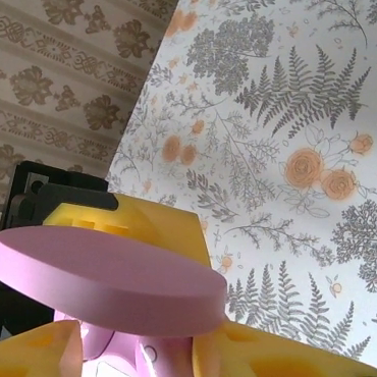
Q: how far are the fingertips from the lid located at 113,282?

2.5 cm from the fingertips.

